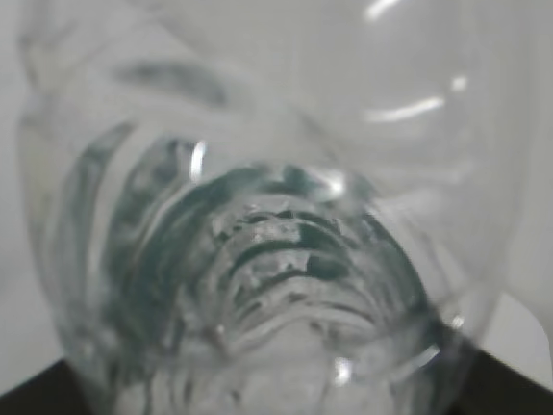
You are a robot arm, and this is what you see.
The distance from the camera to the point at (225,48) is 0.347 m.
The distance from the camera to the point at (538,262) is 0.451 m.
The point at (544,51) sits 0.348 m from the camera.
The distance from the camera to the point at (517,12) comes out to 0.339 m.
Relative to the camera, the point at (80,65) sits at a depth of 0.333 m.
